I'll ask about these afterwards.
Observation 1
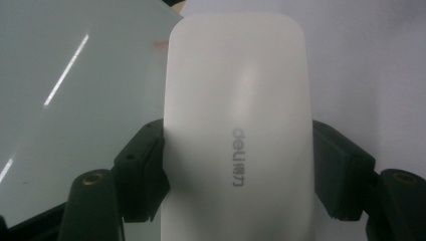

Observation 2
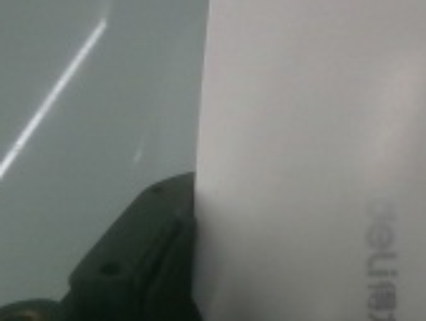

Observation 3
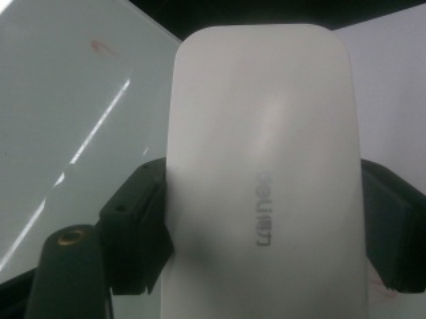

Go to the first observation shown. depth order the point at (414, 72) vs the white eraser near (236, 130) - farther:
the point at (414, 72)
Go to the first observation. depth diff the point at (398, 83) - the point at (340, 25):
-5.4 cm
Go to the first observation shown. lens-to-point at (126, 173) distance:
6.5 cm
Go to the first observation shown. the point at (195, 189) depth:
7.9 cm
